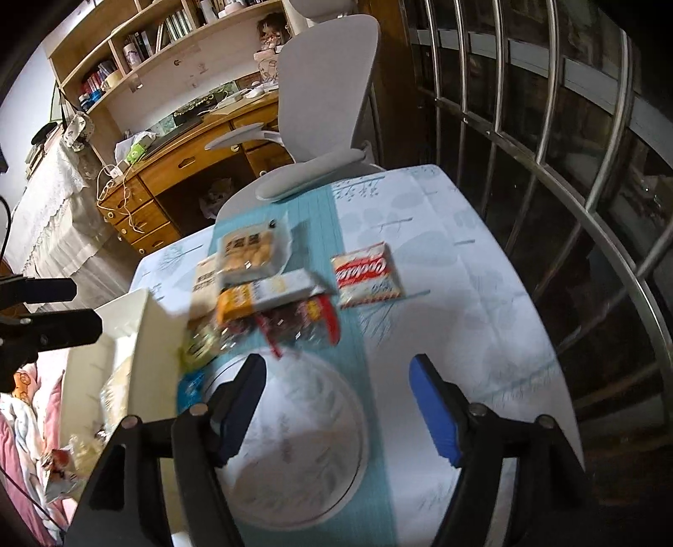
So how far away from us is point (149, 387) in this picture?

0.214 metres

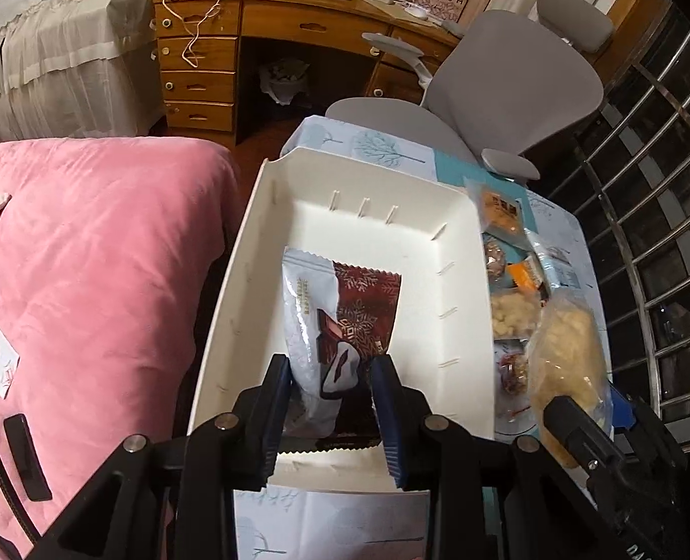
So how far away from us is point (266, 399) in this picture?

0.085 metres

